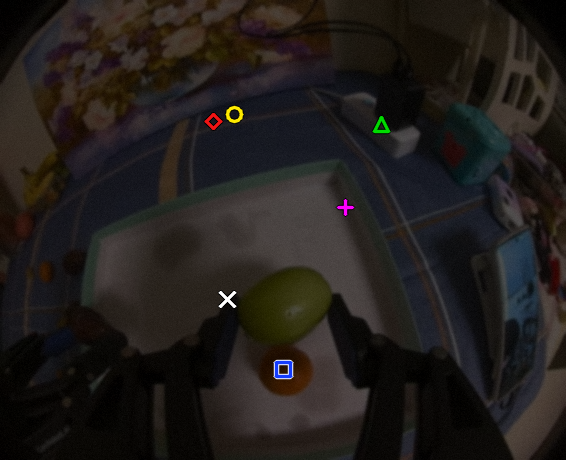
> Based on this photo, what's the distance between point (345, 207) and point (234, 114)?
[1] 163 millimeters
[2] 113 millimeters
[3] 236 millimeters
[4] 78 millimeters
[3] 236 millimeters
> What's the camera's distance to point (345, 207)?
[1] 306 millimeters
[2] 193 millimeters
[2] 193 millimeters
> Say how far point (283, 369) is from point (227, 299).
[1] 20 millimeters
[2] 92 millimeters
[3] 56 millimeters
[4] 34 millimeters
[3] 56 millimeters
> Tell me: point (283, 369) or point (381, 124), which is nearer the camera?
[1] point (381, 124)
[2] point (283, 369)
[2] point (283, 369)
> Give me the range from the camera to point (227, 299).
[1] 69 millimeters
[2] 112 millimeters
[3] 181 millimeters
[2] 112 millimeters
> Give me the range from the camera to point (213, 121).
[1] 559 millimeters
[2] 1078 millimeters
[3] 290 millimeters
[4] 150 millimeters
[3] 290 millimeters
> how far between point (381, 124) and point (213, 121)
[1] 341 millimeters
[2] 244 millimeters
[2] 244 millimeters
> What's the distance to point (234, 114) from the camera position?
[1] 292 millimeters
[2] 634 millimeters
[1] 292 millimeters
